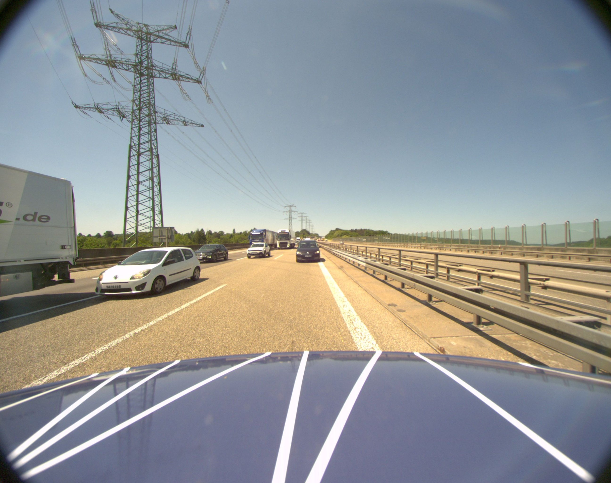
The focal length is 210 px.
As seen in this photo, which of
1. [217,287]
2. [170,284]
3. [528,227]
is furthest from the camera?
[528,227]

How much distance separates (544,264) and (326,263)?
1800 cm

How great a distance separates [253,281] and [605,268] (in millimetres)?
23975

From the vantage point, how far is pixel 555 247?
21127 mm

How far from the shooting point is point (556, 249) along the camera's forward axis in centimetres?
2086

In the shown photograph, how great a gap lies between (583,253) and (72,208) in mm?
33860

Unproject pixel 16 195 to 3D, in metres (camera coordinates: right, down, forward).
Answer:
(-7.44, -1.23, 5.50)

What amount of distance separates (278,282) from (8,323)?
6925 millimetres

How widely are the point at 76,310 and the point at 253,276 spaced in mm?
5872

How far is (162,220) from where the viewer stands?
2257 inches

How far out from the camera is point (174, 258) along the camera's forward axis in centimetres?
829

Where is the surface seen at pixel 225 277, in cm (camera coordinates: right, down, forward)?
(-404, 166, 1066)

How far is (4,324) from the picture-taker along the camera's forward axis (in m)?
4.90

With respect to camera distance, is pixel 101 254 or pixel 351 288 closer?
pixel 351 288

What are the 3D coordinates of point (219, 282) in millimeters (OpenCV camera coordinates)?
(-3793, 1675, 9372)

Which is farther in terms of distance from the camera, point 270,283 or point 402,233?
point 402,233

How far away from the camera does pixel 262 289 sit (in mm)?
7709

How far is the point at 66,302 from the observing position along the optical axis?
22.1ft

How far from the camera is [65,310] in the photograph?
228 inches

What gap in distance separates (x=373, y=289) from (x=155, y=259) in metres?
8.23

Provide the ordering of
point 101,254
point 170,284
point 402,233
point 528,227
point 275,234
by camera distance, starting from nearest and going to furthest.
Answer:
point 170,284
point 101,254
point 528,227
point 275,234
point 402,233

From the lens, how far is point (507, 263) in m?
17.2

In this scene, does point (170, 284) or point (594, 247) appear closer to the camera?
point (170, 284)
